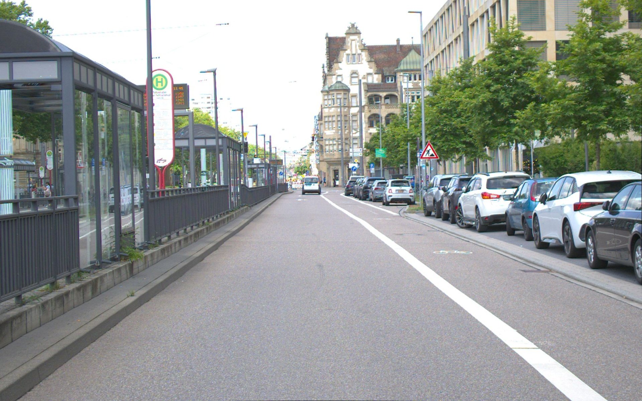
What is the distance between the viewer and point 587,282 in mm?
17230

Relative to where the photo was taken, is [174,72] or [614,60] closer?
[174,72]

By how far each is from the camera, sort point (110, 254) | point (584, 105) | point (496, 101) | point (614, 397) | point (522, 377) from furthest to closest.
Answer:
point (496, 101) → point (584, 105) → point (110, 254) → point (522, 377) → point (614, 397)

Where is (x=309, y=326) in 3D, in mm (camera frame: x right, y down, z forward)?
(-94, 1352, 11968)

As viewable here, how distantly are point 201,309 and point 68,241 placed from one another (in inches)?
77.5

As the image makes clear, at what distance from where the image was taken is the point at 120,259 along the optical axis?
15.7 m

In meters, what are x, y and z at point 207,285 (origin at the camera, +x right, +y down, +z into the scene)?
(-1.59, 1.27, 16.31)

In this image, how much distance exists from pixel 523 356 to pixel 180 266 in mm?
9128

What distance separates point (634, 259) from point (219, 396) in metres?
11.5

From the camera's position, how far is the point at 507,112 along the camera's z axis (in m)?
49.6

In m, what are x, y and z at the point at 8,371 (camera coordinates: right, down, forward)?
(-2.30, 1.29, 8.48)

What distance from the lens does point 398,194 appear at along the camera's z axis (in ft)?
207

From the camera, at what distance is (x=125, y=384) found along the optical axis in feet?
28.1

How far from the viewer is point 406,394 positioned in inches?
323

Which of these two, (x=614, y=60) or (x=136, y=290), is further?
(x=614, y=60)

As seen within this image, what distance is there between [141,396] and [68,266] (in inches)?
168

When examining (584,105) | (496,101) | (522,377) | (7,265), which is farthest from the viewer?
(496,101)

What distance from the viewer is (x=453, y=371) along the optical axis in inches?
360

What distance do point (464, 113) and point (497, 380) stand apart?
52507 mm

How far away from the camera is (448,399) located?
316 inches

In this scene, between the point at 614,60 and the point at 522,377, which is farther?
the point at 614,60

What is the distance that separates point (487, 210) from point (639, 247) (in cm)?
1534

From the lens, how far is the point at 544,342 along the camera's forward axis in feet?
35.5
